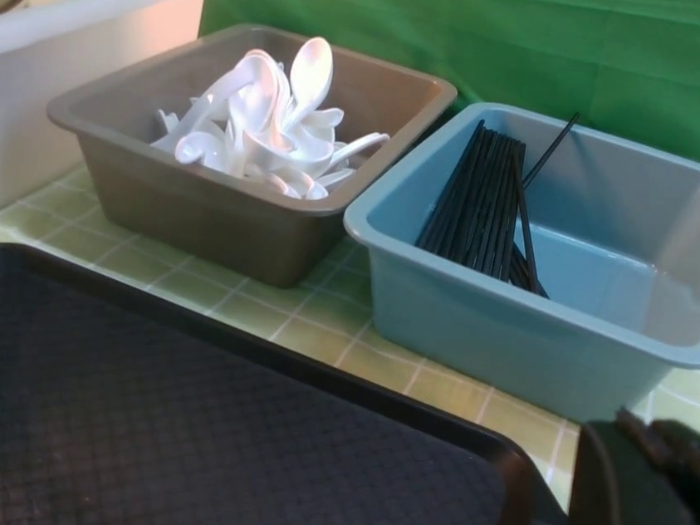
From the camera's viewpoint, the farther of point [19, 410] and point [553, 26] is point [553, 26].
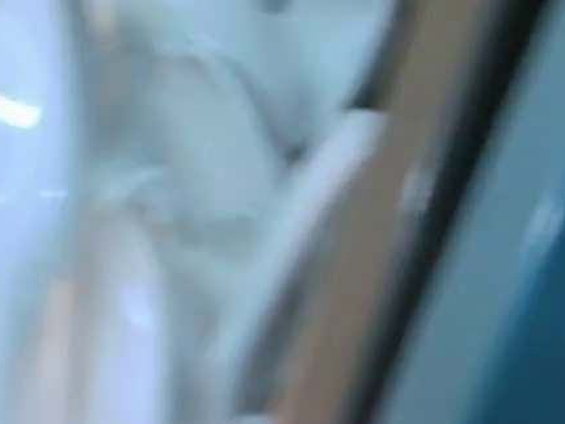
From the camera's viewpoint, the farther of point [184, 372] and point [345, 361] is point [184, 372].
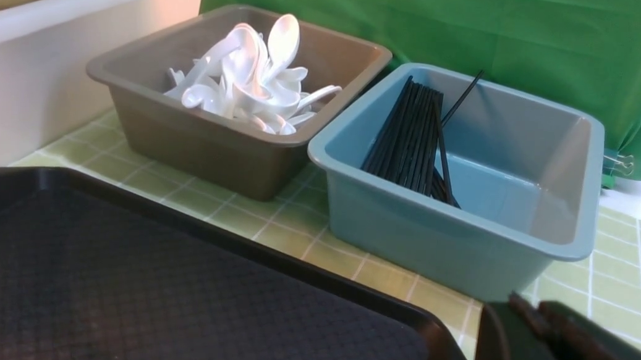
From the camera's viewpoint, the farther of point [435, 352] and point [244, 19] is point [244, 19].
